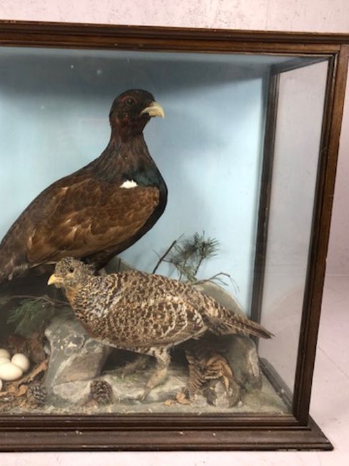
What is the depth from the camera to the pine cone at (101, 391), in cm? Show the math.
Edge pixels: (101, 379), (101, 404)
True span across the view ≈ 6.5 cm
Apparent span = 404 - 379 = 25 px
Focal length ≈ 560 px
Depth = focal length · true span / apparent span = 560 · 6.5 / 25 = 145.6 cm
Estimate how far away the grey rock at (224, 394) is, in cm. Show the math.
Edge pixels: (204, 393), (242, 394)
True span across the view ≈ 9.7 cm
Apparent span = √((242 - 204)² + (394 - 393)²) = 38 px
Depth = focal length · true span / apparent span = 560 · 9.7 / 38 = 142.9 cm
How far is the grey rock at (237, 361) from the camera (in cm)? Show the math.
Edge pixels: (225, 336), (259, 388)
True span across the view ≈ 16.5 cm
Apparent span = √((259 - 225)² + (388 - 336)²) = 62 px
Depth = focal length · true span / apparent span = 560 · 16.5 / 62 = 149.0 cm
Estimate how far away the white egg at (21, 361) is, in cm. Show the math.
Edge pixels: (13, 355), (29, 367)
True span across the view ≈ 5.3 cm
Apparent span = √((29 - 13)² + (367 - 355)²) = 20 px
Depth = focal length · true span / apparent span = 560 · 5.3 / 20 = 148.4 cm
